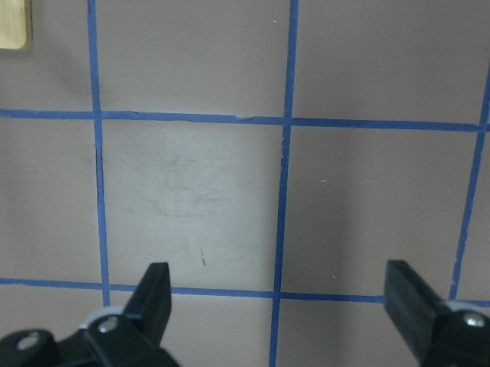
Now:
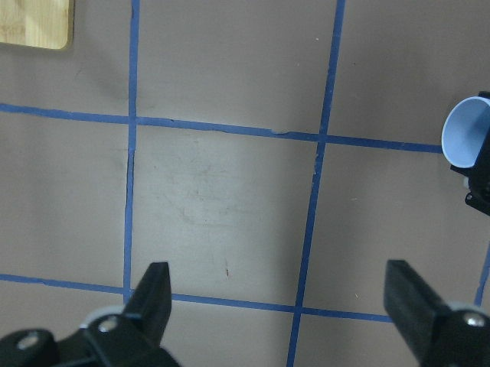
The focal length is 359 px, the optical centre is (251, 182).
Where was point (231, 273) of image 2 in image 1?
[207, 262]
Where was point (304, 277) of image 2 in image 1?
[280, 262]
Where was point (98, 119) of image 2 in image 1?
[63, 116]
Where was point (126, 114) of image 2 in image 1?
[90, 109]
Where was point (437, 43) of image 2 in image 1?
[395, 18]
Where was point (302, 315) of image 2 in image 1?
[281, 300]
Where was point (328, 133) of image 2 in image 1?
[293, 115]
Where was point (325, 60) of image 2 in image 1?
[283, 42]
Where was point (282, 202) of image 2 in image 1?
[253, 188]
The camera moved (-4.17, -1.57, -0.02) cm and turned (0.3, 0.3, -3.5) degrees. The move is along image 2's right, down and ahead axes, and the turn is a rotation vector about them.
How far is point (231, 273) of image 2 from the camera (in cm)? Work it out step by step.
In image 1: (207, 262)
Lens distortion: small
With the camera's turn undone = (207, 262) rotated by (-0.3, -0.3, 3.5) degrees = (200, 261)
Parallax in x = 200 - 231 = -31 px
Pixels from centre = 200 - 251 = -51 px
Depth = (focal length * move right - pixels from centre * move ahead) / parallax = (359 * (-4.17) - (-51) * (-0.02)) / (-31) = (-1497.03 - 1.02) / (-31) = -1498.05 / (-31) = 48.3 cm
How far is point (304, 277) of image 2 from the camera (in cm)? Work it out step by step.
In image 1: (280, 262)
Lens distortion: small
With the camera's turn undone = (280, 262) rotated by (-0.3, -0.3, 3.5) degrees = (273, 266)
Parallax in x = 273 - 304 = -31 px
Pixels from centre = 273 - 251 = 22 px
Depth = (focal length * move right - pixels from centre * move ahead) / parallax = (359 * (-4.17) - 22 * (-0.02)) / (-31) = (-1497.03 - (-0.44)) / (-31) = -1496.59 / (-31) = 48.3 cm
